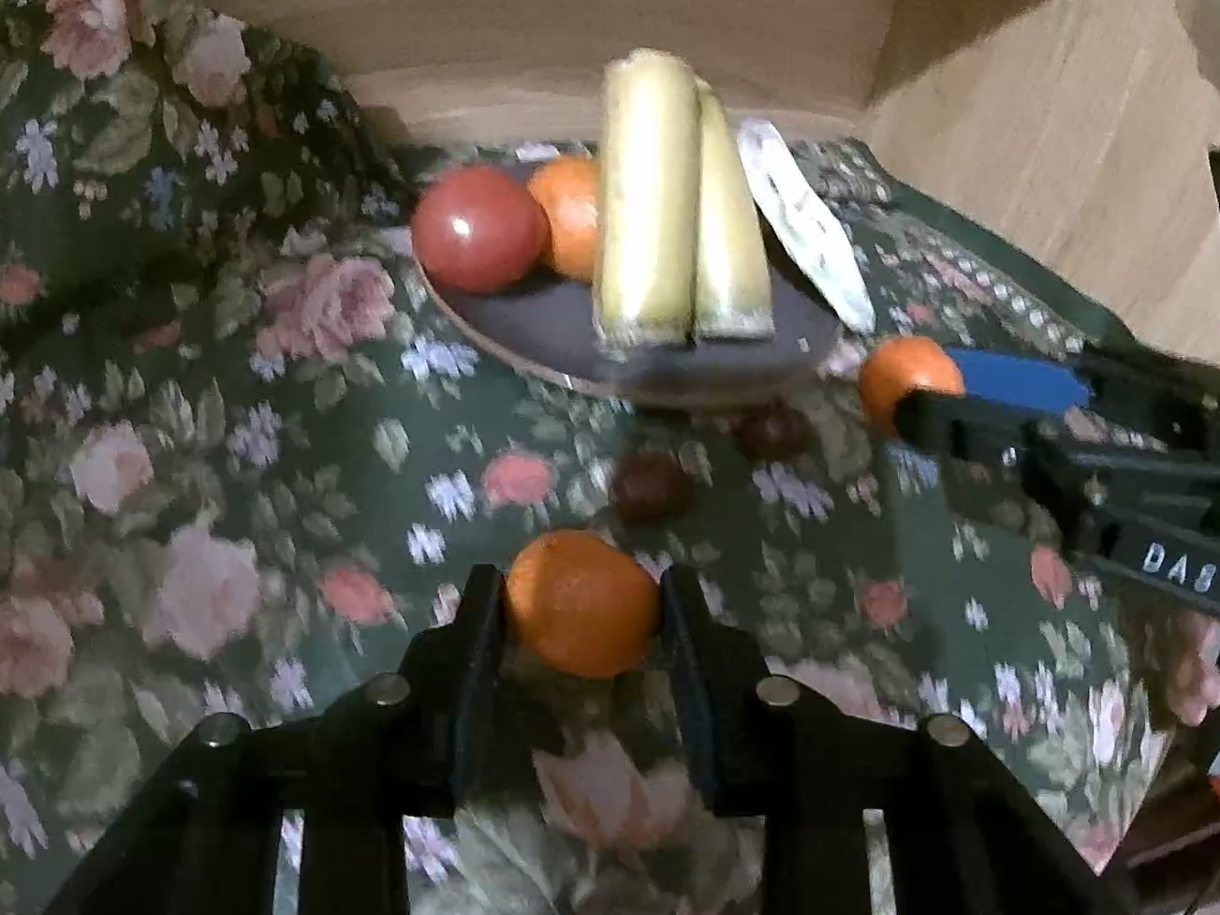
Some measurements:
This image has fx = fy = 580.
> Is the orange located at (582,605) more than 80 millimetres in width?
Nope
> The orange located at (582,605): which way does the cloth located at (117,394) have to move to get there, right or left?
Right
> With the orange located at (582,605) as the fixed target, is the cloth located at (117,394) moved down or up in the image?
Down
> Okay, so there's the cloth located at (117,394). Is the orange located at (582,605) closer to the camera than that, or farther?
Closer
